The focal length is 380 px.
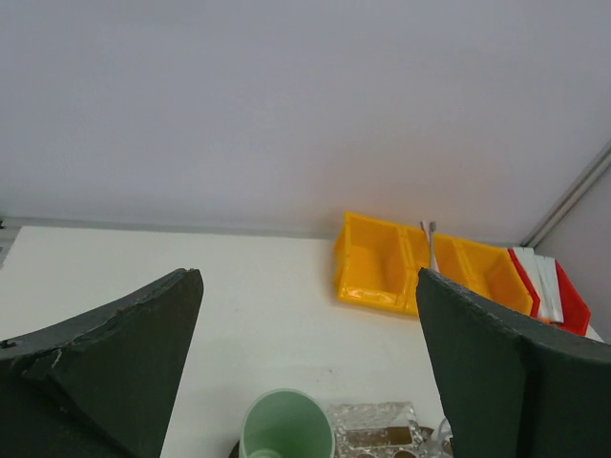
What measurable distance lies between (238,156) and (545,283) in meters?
0.66

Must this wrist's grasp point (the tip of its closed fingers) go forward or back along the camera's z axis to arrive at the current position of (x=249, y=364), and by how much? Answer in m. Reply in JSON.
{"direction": "forward", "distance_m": 0.391}

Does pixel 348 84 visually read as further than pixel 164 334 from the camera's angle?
Yes

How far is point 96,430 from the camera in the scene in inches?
3.13

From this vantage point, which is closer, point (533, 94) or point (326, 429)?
point (326, 429)

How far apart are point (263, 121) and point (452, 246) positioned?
0.45 metres

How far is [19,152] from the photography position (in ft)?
1.87

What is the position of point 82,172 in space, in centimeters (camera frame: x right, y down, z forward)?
(-36.8, -10.0, 61.1)

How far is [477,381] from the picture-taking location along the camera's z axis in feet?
0.31

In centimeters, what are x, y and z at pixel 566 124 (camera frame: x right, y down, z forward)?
(52.4, -21.7, 74.3)

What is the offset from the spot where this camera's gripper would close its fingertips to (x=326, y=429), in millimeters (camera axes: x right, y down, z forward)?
(19, 170, 206)

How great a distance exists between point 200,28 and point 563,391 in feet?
1.86

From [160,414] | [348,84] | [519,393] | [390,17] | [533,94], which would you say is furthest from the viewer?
[533,94]

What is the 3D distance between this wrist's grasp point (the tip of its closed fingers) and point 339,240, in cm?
58.5

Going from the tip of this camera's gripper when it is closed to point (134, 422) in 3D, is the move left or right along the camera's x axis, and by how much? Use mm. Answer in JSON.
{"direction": "left", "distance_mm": 45}

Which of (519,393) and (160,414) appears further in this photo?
(160,414)

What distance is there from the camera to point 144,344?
0.332 feet

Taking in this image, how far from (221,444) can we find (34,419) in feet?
1.50

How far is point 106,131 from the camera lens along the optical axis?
0.57m

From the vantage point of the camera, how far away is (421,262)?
767 millimetres

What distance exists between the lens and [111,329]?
0.283ft

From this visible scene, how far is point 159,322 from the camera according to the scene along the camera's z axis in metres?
0.11

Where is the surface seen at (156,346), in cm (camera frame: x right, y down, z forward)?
(-4.4, 3.3, 10.9)

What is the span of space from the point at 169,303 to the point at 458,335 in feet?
0.29

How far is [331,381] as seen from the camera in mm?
553

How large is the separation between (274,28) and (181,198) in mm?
333

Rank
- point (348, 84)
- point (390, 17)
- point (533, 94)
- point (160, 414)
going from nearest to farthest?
point (160, 414)
point (390, 17)
point (348, 84)
point (533, 94)
